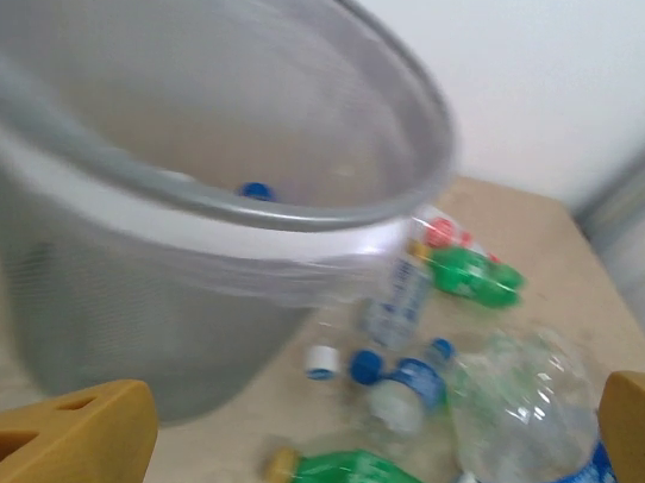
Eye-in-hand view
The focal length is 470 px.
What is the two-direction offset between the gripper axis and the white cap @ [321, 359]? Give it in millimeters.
Move 45 mm to the left and 217 mm down.

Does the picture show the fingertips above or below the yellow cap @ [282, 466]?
The fingertips appear above the yellow cap @ [282, 466] in the picture.

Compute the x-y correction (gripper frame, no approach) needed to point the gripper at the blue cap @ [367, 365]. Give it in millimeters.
The in-plane displacement from the gripper axis to the blue cap @ [367, 365] amounts to 5 mm to the left and 239 mm down.

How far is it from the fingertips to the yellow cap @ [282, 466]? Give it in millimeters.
That's about 309 mm.

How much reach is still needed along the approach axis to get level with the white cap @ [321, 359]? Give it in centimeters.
25.1 cm more.

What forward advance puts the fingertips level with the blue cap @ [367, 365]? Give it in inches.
It's 10.5 in.

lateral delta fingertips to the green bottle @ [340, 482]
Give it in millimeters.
Around 24 mm to the left.

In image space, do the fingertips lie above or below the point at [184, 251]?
The fingertips appear below the point at [184, 251] in the picture.

